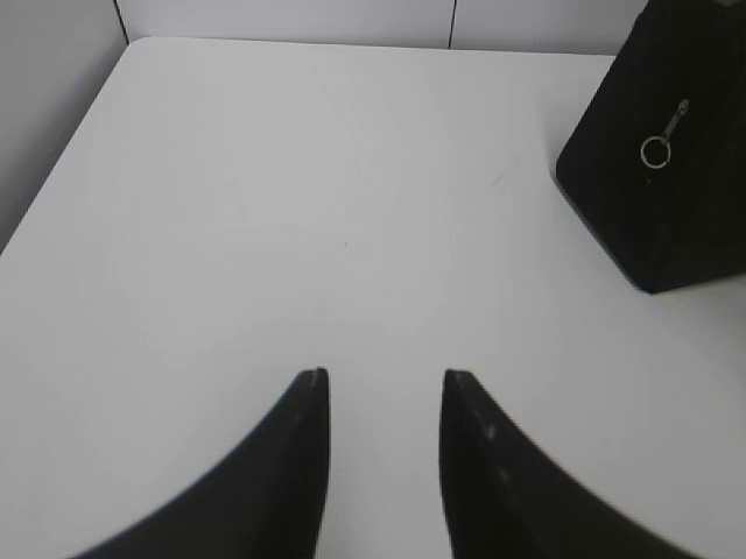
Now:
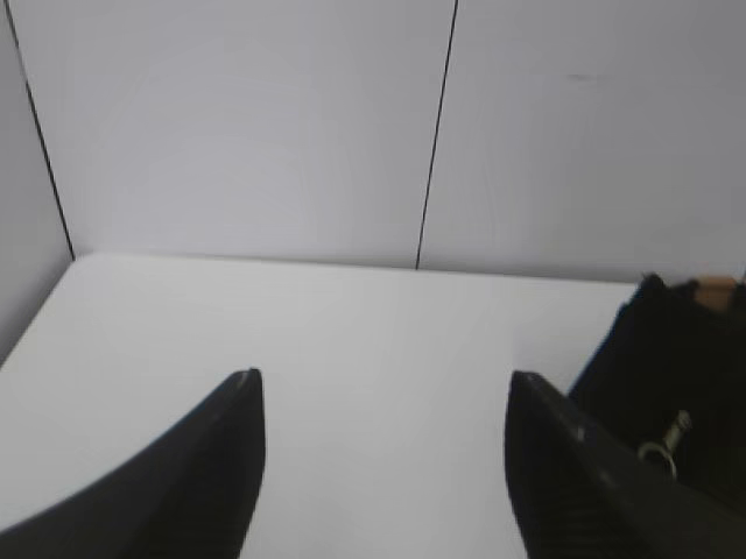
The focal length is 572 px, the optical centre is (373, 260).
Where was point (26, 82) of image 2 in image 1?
out of view
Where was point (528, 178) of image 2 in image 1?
out of view
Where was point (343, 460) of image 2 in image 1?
[368, 159]
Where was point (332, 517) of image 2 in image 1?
[361, 193]
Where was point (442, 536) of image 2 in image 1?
[450, 205]
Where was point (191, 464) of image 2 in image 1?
on the gripper
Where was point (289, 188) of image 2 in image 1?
out of view
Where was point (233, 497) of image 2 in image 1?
on the gripper
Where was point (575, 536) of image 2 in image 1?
on the gripper
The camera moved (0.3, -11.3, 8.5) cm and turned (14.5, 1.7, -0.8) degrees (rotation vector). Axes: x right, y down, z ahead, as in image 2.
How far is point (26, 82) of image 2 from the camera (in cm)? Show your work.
In image 1: out of view, so can't triangulate
Depth by eye ≈ 53.2 cm
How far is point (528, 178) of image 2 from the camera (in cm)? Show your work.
In image 1: out of view, so can't triangulate
Depth by eye ≈ 58.3 cm
